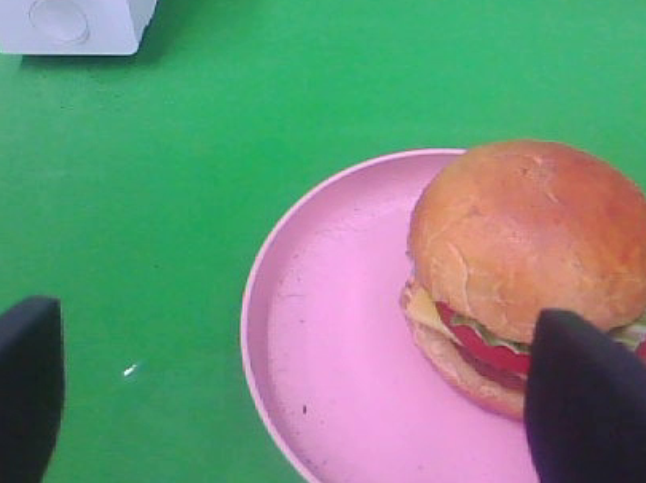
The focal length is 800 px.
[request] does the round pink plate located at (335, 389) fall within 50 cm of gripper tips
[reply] yes
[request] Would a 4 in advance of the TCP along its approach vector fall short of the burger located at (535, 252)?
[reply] yes
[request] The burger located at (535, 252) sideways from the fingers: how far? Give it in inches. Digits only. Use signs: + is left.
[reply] -3.5
